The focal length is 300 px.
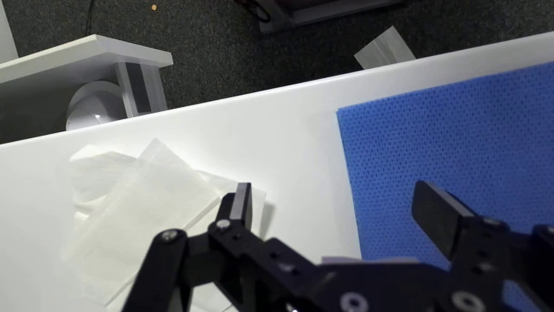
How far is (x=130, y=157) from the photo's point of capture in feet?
0.97

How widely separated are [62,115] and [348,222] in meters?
0.56

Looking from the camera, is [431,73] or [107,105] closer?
[431,73]

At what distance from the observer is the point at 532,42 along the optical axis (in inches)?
7.89

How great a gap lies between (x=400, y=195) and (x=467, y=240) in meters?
0.14

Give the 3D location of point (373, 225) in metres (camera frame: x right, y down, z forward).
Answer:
(0.083, 0.058, 0.242)

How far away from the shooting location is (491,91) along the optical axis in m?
0.20

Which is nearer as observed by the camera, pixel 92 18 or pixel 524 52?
pixel 524 52

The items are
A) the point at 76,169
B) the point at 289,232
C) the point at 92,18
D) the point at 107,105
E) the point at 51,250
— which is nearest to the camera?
the point at 289,232

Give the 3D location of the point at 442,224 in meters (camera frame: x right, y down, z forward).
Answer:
(0.075, 0.030, 0.131)

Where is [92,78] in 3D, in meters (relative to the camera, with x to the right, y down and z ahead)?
(-0.302, -0.130, 0.499)

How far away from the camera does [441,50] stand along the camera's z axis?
988 millimetres

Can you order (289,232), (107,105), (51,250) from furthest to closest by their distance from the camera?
(107,105) > (51,250) > (289,232)

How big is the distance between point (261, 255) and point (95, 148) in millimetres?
280

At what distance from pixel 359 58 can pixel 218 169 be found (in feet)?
3.05

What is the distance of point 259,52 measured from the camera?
3.726ft

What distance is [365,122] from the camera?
0.23 metres

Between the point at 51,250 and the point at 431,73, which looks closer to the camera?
the point at 431,73

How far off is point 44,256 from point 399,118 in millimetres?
415

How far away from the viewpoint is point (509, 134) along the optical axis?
208 millimetres

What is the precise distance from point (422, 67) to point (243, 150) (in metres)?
0.16

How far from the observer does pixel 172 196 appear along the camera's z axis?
0.29 m

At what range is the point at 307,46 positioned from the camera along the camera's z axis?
42.87 inches
